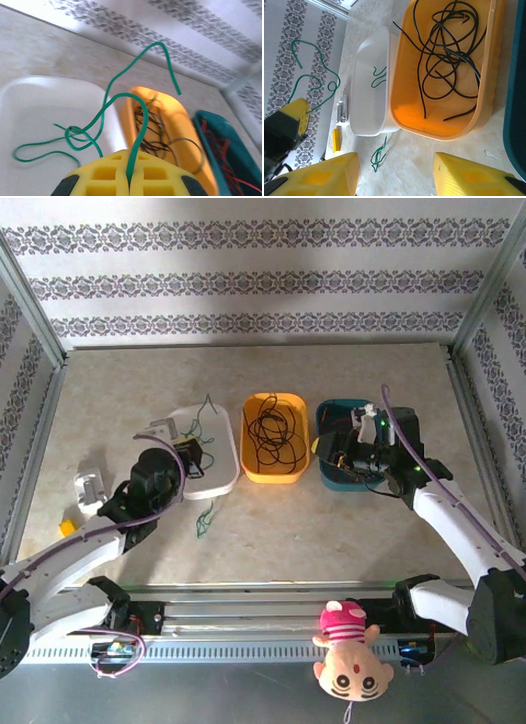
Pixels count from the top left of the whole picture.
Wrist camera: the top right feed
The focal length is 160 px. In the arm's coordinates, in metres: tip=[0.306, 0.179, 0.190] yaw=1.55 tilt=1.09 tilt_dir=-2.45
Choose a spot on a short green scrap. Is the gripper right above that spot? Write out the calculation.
Short green scrap: pixel (376, 155)
Going straight down, the gripper lands at: (505, 152)
Offset right in the image ≈ -0.281 m
Offset up in the image ≈ -0.012 m
Image right, in the arm's axes = (cos(yaw), sin(yaw)) = (cos(1.55), sin(1.55)) = (0.021, 1.000)
Image up, in the arm's axes = (-sin(yaw), cos(yaw)) = (-1.000, 0.021)
Move = offset right * image right + offset up * image up = -0.281 * (0.021, 1.000) + (-0.012) * (-1.000, 0.021) = (0.006, -0.281) m
Goal = tip + move = (0.306, 0.179) + (0.006, -0.281) = (0.312, -0.102) m
Length of the move = sqrt(0.006^2 + (-0.281)^2) = 0.281 m
Lined up (within 0.02 m)? 0.281 >= 0.02, so no
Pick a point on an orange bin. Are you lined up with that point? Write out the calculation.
Orange bin: pixel (399, 118)
Going straight down, the gripper lands at: (505, 152)
Offset right in the image ≈ -0.134 m
Offset up in the image ≈ 0.056 m
Image right, in the arm's axes = (cos(yaw), sin(yaw)) = (cos(1.55), sin(1.55)) = (0.021, 1.000)
Image up, in the arm's axes = (-sin(yaw), cos(yaw)) = (-1.000, 0.021)
Move = offset right * image right + offset up * image up = -0.134 * (0.021, 1.000) + 0.056 * (-1.000, 0.021) = (-0.059, -0.133) m
Goal = tip + move = (0.306, 0.179) + (-0.059, -0.133) = (0.247, 0.046) m
Length of the move = sqrt((-0.059)^2 + (-0.133)^2) = 0.145 m
Lined up (within 0.02 m)? 0.145 >= 0.02, so no
